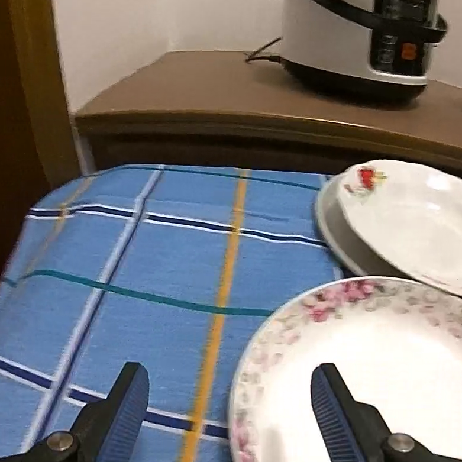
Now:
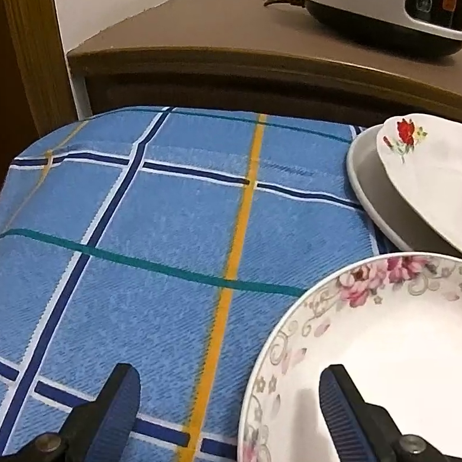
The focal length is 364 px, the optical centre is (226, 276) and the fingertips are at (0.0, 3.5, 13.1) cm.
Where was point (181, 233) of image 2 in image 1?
[180, 272]
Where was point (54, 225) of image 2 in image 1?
[74, 266]
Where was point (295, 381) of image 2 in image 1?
[275, 377]
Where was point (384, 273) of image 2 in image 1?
[341, 294]
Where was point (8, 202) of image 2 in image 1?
[28, 247]
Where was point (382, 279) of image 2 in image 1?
[340, 299]
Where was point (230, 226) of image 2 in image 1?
[219, 265]
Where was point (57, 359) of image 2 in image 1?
[84, 371]
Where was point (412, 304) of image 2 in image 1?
[367, 318]
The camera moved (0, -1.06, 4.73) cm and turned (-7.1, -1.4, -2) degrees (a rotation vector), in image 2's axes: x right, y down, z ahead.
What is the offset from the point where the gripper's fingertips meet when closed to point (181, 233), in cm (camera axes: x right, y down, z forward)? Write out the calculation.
Same point in image 1: (180, 272)
Lens distortion: small
Corrected for the turn = (180, 272) rotated by (7.1, 1.4, 2) degrees = (190, 225)
Shift in x = 190 - 181 = 9 px, too small to triangulate
Depth ≈ 19.5 cm
Right of the camera = (x - centre x) * depth / focal length = (181 - 226) * 19.5 / 364 = -2.4 cm
Down from the camera = (y - centre y) * depth / focal length = (233 - 276) * 19.5 / 364 = -2.3 cm
From the fingertips = (right, down, depth) - fingertips = (-2.4, -2.3, 19.5) - (0.0, 3.5, 13.1) = (-2.4, -5.8, 6.4) cm
If I closed now, would that point be between the fingertips? no
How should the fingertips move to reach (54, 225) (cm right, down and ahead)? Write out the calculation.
Same point in image 1: (74, 266)
Lens distortion: too large to triangulate
Depth ≈ 19.9 cm
Right of the camera ≈ -10.3 cm
Down from the camera ≈ -3.1 cm
From the fingertips = (right, down, depth) - fingertips = (-10.3, -3.1, 19.9) - (0.0, 3.5, 13.1) = (-10.3, -6.6, 6.8) cm
If I closed now, would that point be between the fingertips? no
